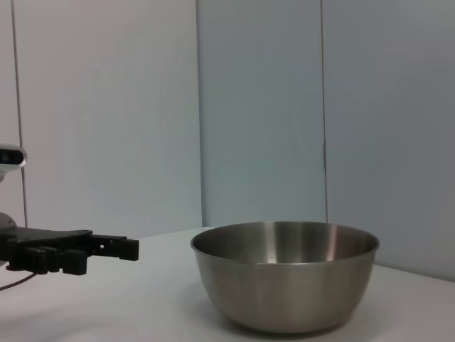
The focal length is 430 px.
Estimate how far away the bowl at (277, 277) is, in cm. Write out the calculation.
Physical size ≈ 17.5 cm
Edge pixels: (201, 277), (369, 277)
Size in pixels = 369 − 201 = 168 px
Distance from the camera = focal length × physical size / size in pixels = 430 × 17.5 / 168 = 44.8 cm
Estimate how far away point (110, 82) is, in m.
0.916
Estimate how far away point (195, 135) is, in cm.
107.3
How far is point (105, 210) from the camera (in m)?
0.923
